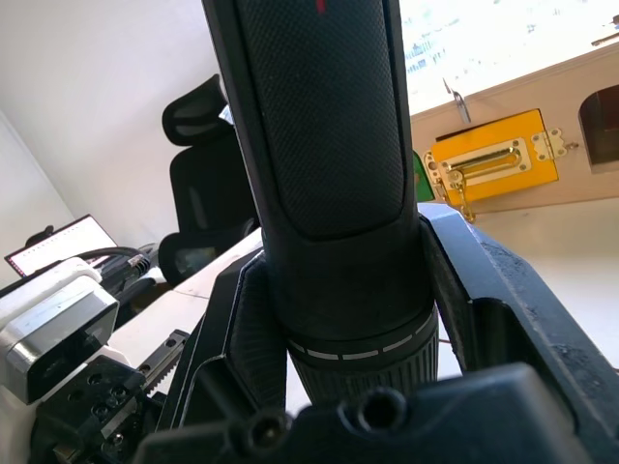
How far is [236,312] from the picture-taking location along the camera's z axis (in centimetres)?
7.1

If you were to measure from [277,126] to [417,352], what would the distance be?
0.057 meters

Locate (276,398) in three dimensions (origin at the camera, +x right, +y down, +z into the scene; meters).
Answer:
(-0.007, 0.033, 0.073)

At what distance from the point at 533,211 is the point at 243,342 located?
0.389 meters

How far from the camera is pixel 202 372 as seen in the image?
0.060 m

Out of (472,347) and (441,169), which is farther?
(441,169)

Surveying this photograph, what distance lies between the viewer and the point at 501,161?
1.193ft

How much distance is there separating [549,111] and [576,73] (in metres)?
0.034

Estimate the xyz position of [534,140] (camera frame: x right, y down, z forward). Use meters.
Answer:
(0.205, -0.080, 0.343)

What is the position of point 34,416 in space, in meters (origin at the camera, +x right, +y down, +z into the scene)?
(-0.116, 0.079, 0.157)

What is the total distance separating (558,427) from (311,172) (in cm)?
4.8

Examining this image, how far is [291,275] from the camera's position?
7.4 cm

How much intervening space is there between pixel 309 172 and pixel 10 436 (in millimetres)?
180

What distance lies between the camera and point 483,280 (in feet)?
0.200

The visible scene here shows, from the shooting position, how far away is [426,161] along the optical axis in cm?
41.3

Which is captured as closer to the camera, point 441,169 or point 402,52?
point 402,52

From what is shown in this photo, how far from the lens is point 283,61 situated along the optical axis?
59 millimetres

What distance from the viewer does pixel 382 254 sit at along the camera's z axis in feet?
0.240

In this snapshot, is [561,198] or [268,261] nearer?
[268,261]

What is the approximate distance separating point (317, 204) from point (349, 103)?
0.058 ft

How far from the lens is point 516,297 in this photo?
0.191 feet
